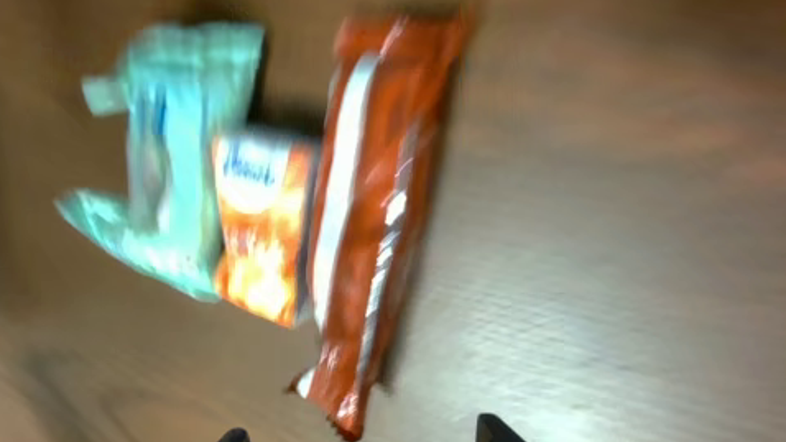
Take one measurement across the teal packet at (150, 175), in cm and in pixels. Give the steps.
Actual size ~ 10.8 cm
Edges: (135, 266), (177, 27)
Apparent size = sqrt((177 - 135)**2 + (266 - 27)**2) = 243 px
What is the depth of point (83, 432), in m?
0.429
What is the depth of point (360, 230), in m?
0.191
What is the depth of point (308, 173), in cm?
20.0
